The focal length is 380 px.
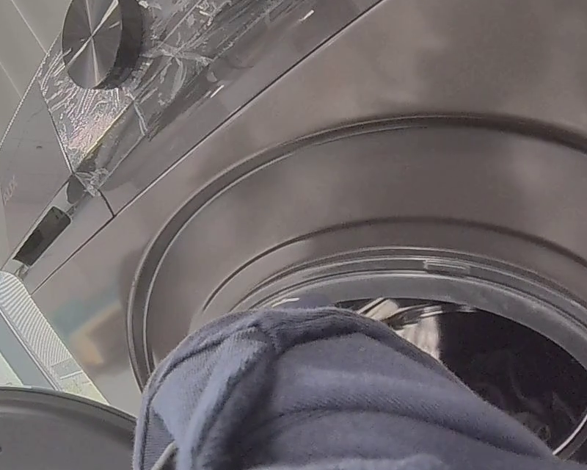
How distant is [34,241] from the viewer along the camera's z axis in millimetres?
284

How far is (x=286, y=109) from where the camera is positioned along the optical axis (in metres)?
0.17

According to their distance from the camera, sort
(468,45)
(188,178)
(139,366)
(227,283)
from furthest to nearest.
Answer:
(139,366) > (227,283) > (188,178) > (468,45)

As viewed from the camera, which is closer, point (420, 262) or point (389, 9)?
point (389, 9)

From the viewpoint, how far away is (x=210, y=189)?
20.4cm

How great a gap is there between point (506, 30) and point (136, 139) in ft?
0.61

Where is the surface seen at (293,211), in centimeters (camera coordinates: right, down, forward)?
(0.0, -1.2, 20.1)

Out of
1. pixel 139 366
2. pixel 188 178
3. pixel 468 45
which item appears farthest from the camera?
pixel 139 366

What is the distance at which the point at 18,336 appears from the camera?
2061 millimetres

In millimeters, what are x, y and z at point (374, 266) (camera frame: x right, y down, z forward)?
(41, 16, 195)

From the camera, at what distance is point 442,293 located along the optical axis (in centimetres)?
18.4

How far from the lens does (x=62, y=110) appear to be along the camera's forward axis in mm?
212

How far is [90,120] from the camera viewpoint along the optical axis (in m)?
0.20

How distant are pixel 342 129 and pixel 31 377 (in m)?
2.78

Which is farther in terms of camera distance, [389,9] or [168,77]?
[168,77]

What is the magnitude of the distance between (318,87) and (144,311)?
21.0 cm

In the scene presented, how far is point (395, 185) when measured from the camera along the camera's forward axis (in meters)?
0.18

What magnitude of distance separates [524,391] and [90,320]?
441 millimetres

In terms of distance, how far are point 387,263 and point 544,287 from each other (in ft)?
0.25

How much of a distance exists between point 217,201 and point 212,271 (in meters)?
0.05

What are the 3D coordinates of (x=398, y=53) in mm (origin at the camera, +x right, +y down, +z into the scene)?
(43, -71, 145)

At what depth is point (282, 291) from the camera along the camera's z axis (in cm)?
22.1

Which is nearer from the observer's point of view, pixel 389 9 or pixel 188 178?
pixel 389 9
